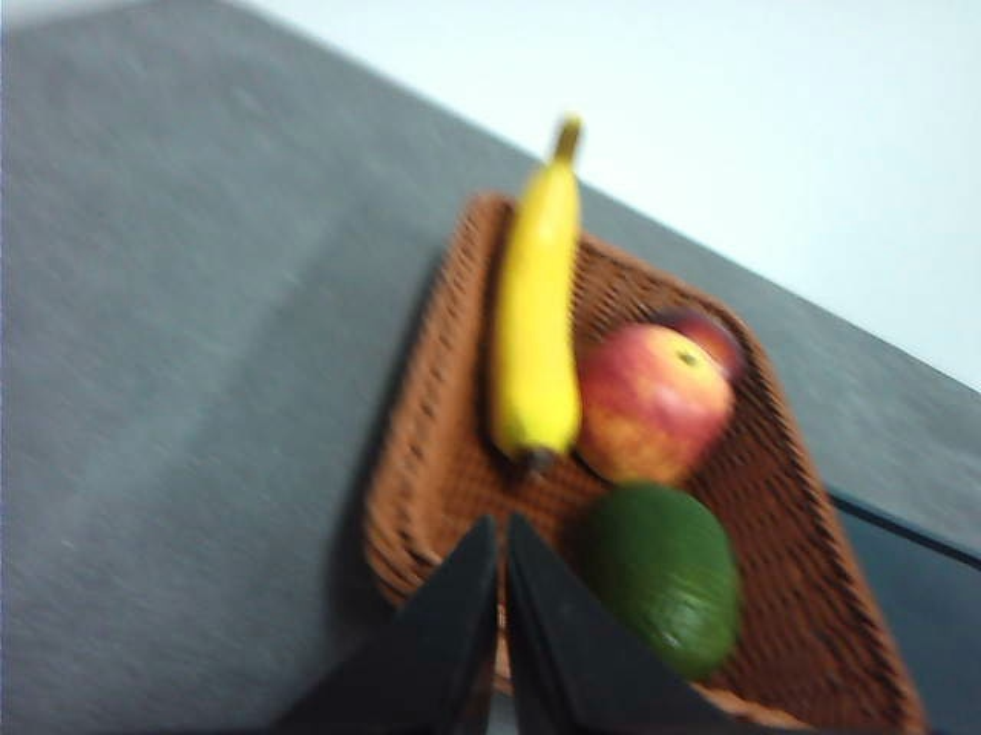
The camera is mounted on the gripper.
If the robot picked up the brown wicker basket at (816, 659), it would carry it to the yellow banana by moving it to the left in the frame.
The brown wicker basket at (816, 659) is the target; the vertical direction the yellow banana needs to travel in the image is down.
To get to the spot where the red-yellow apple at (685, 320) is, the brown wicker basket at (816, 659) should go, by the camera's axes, 0.8 inches to the left, 5.2 inches up and 4.1 inches forward.
